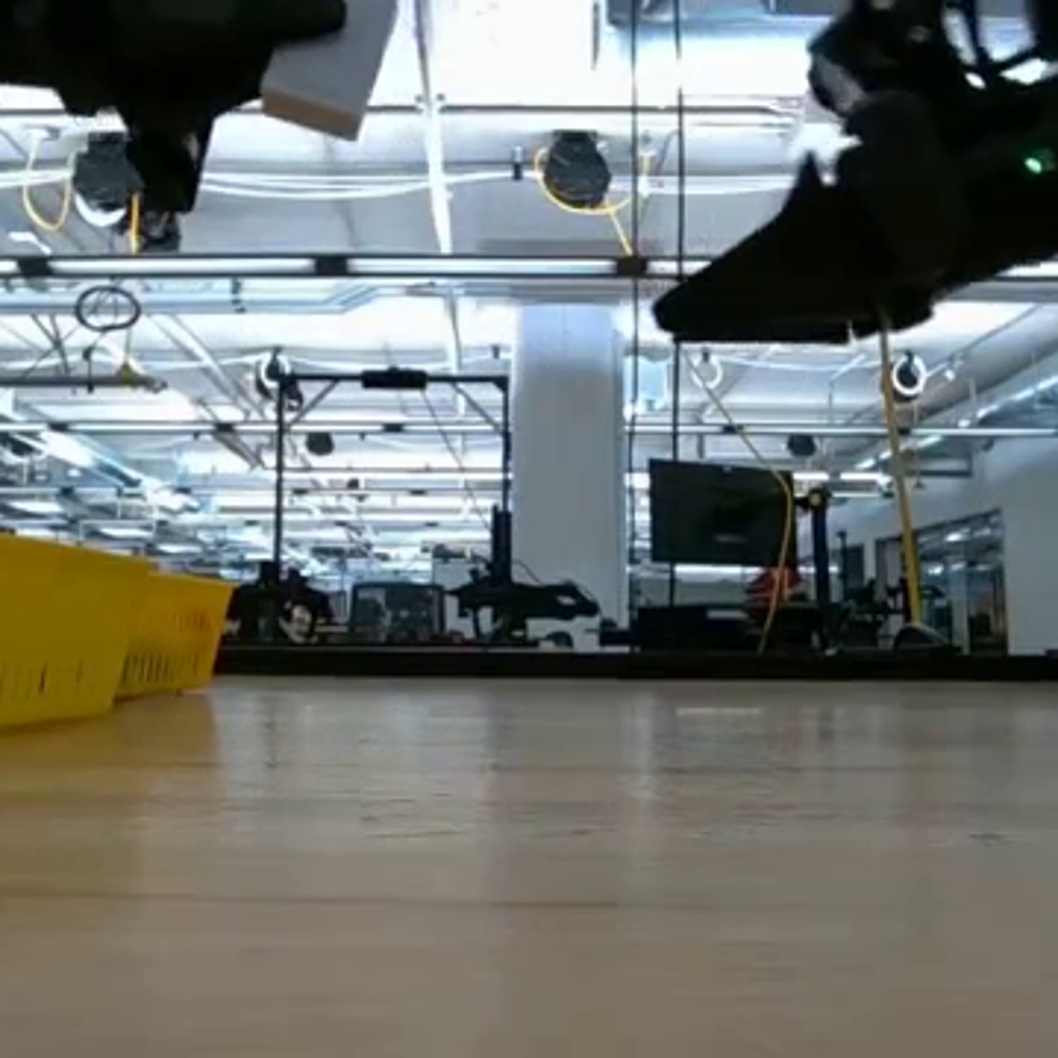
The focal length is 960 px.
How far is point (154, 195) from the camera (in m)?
0.41
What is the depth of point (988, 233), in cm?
33.3
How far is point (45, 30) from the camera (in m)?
0.32
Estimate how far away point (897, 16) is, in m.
0.32
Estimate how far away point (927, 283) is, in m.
0.36
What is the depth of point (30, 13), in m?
0.32
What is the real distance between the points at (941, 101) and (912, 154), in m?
0.08
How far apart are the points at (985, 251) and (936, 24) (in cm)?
7.8
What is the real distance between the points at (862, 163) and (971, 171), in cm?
7.7
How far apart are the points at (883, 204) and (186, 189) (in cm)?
27.5
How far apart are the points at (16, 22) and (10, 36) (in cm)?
1.3
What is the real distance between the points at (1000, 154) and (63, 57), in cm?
32.3
